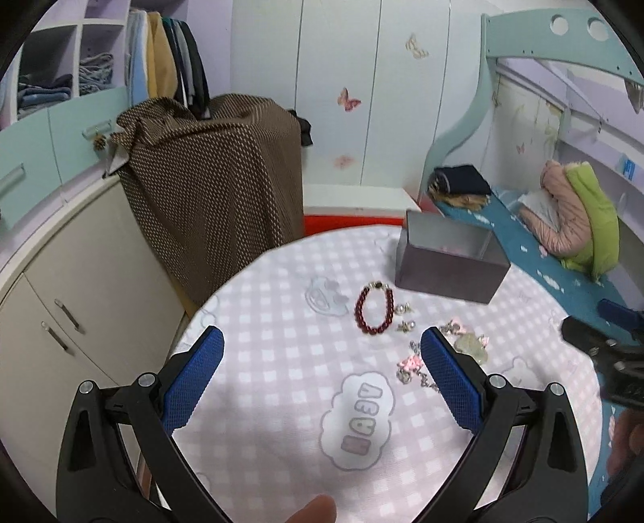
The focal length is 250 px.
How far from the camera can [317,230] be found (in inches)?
45.94

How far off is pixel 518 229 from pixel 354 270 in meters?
1.269

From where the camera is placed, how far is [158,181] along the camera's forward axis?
57.9 cm

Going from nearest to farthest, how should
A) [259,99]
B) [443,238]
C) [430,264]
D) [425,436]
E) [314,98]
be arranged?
1. [425,436]
2. [430,264]
3. [443,238]
4. [259,99]
5. [314,98]

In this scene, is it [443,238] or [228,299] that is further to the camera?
[443,238]

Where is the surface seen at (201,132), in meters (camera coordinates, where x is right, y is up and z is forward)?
(-0.311, 0.323, 0.517)

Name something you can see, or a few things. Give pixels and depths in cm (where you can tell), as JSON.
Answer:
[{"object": "grey metal box", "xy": [449, 264], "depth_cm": 26.0}, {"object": "dark red bead bracelet", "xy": [374, 309]}, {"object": "pale green pendant", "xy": [471, 346], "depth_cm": 22.8}, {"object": "pink checked cloth", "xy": [282, 362], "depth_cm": 21.9}, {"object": "red bench", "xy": [354, 221]}]

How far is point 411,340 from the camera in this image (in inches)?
9.51

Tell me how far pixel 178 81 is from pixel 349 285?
1.064m

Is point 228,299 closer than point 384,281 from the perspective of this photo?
Yes

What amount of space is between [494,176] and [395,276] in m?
1.558

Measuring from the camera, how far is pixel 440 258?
260 mm

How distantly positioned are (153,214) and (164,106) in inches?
16.51

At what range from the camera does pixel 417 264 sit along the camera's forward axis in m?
0.274

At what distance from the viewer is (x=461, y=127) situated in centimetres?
112.2

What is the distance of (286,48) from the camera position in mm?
891

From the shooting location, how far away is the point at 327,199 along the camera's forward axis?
1215mm

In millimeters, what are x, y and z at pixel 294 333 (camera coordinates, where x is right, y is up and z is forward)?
(-29, -77, 247)
